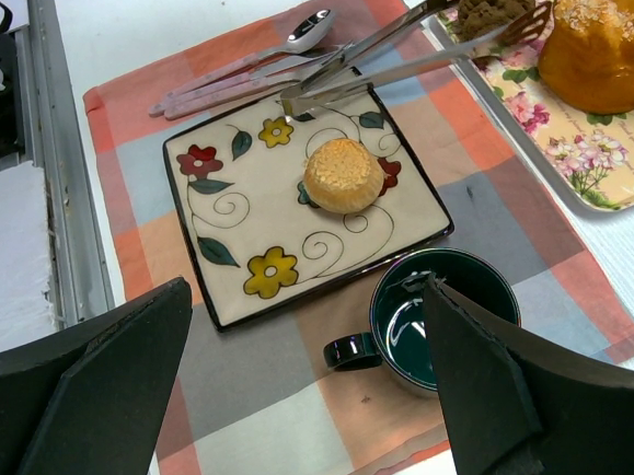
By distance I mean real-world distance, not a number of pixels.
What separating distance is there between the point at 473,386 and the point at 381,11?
18.66 inches

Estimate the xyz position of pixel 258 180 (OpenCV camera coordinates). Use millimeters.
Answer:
(-54, -54, 404)

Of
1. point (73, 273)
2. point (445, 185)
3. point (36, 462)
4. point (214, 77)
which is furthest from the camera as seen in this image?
point (214, 77)

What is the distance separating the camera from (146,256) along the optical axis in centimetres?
39.5

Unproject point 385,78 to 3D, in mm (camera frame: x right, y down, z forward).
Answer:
(68, -158, 424)

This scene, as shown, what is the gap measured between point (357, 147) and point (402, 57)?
15.7 cm

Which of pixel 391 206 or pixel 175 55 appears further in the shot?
pixel 175 55

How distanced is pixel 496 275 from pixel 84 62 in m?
0.53

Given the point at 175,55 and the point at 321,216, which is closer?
the point at 321,216

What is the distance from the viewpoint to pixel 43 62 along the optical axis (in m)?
0.54

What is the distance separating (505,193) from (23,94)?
1.798 ft

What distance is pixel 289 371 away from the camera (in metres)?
0.33

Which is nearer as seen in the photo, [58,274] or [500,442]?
[500,442]

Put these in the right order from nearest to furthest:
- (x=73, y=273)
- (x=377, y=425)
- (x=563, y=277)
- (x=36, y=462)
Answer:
(x=36, y=462) → (x=377, y=425) → (x=563, y=277) → (x=73, y=273)

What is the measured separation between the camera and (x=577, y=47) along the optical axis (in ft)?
1.16

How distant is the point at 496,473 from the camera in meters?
0.09

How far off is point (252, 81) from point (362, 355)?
32.4cm

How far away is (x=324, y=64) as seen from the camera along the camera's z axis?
17.88 inches

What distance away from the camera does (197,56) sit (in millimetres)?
493

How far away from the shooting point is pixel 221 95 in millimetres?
459

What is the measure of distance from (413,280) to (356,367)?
0.254 feet

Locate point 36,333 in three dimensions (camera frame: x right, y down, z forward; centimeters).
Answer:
(-24.8, 8.5, 37.9)

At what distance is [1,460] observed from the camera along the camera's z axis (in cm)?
6.4
